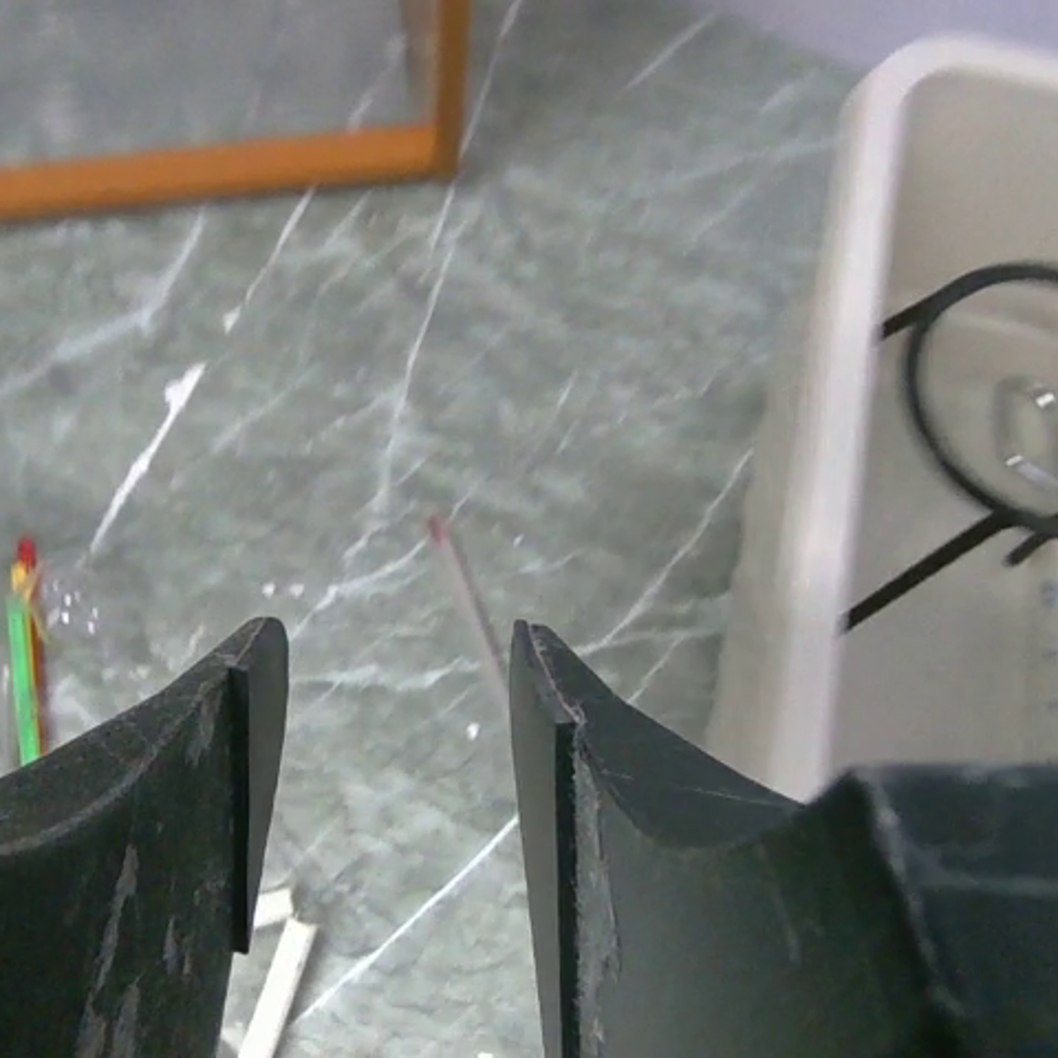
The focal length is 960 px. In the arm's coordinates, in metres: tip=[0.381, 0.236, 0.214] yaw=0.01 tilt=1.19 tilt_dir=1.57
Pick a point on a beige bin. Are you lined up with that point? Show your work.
Beige bin: at (1026, 155)
Going straight down, the gripper lands at: (405, 758)
Gap right in the picture ≈ 0.187 m
Gap up in the picture ≈ 0.168 m
Picture right, in the arm's axes = (cos(yaw), sin(yaw)) = (cos(0.01), sin(0.01)) = (1.000, 0.010)
Picture up, in the arm's axes = (-sin(yaw), cos(yaw)) = (-0.010, 1.000)
Move = gap right × picture right + gap up × picture up = 0.187 × (1.000, 0.010) + 0.168 × (-0.010, 1.000) = (0.185, 0.170) m
New position = tip + move = (0.381, 0.236) + (0.185, 0.170) = (0.566, 0.406) m
Length of the move = √(0.185² + 0.170²) = 0.251 m
Lined up (within 0.02 m)? 0.251 ≥ 0.02, so no
